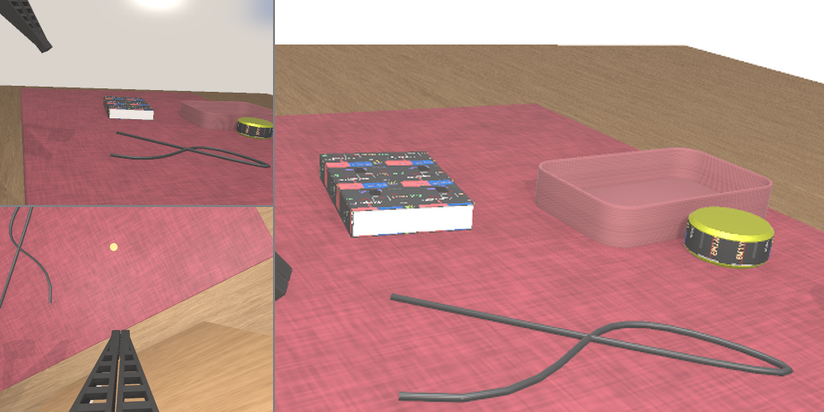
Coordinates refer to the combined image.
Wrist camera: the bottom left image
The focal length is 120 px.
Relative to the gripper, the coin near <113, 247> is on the left.
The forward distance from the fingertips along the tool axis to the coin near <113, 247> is 0.253m.
